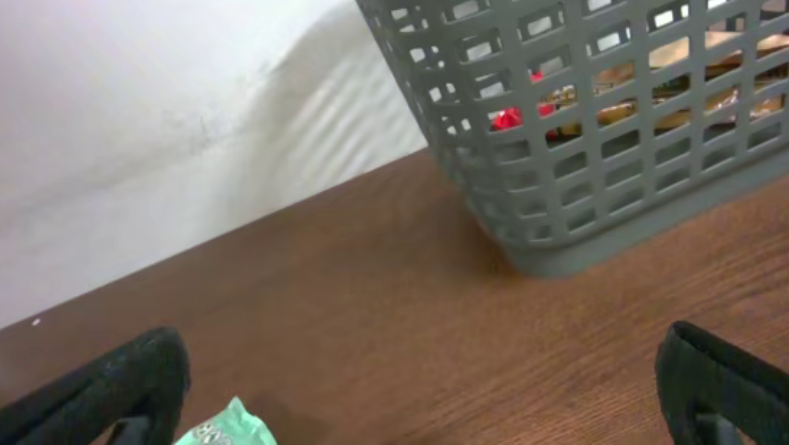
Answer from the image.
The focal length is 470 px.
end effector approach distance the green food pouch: 13.1 cm
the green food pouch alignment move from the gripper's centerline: 12.4 cm to the left; 19.9 cm down
